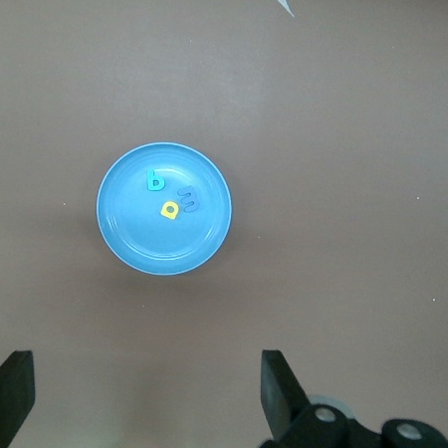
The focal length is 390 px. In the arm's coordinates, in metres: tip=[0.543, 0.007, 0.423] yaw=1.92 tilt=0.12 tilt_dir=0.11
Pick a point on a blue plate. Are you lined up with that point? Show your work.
Blue plate: at (164, 203)
Spot straight below the gripper: (174, 196)
Error right in the image ≈ -0.015 m
Error up in the image ≈ -0.009 m
Image right, in the arm's axes = (cos(yaw), sin(yaw)) = (cos(1.92), sin(1.92)) = (-0.342, 0.940)
Image up, in the arm's axes = (-sin(yaw), cos(yaw)) = (-0.940, -0.342)
Move = error right * image right + error up * image up = -0.015 * (-0.342, 0.940) + (-0.009) * (-0.940, -0.342) = (0.014, -0.011) m
New position = tip + move = (0.543, 0.007) + (0.014, -0.011) = (0.557, -0.004) m
Distance to move = sqrt(0.014^2 + (-0.011)^2) = 0.018 m
Lined up (within 0.02 m)? 0.018 < 0.02, so yes
